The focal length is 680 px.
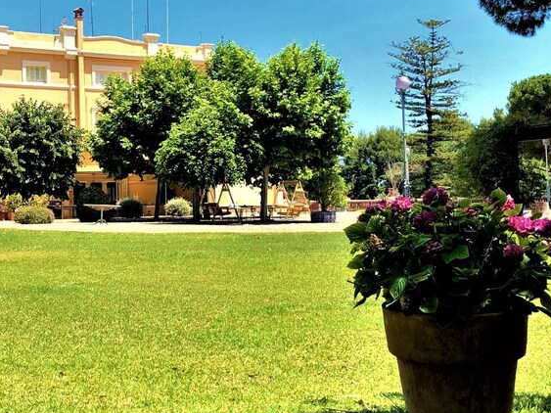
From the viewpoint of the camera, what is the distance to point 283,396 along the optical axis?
4.78 m

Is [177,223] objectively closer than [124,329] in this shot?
No

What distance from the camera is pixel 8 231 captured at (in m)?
22.7

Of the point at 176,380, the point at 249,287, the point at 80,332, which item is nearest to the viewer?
the point at 176,380

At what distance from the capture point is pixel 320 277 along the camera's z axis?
11.7 meters

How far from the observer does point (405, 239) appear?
3.56 m

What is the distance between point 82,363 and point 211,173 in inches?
939

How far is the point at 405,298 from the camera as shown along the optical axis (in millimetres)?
3556

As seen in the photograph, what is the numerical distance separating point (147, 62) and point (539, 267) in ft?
114

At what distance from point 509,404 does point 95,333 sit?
4368mm

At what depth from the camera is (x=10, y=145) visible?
33.7m

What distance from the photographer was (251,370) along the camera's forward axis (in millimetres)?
5510

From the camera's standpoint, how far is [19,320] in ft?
24.5

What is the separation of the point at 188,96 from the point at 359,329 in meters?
29.0

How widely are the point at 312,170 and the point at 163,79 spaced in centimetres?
979

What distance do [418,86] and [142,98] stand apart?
981 inches

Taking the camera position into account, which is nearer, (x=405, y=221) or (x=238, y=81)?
(x=405, y=221)

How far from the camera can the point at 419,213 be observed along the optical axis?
374cm

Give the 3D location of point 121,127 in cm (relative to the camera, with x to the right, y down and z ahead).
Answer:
(-788, -403, 3378)

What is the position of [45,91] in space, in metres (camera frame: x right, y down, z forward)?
(-14.19, -7.10, 40.04)

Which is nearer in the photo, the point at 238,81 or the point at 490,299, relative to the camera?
the point at 490,299

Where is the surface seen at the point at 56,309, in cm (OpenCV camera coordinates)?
(-274, 129, 822)

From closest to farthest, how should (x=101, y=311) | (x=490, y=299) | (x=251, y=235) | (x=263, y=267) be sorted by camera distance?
(x=490, y=299) → (x=101, y=311) → (x=263, y=267) → (x=251, y=235)
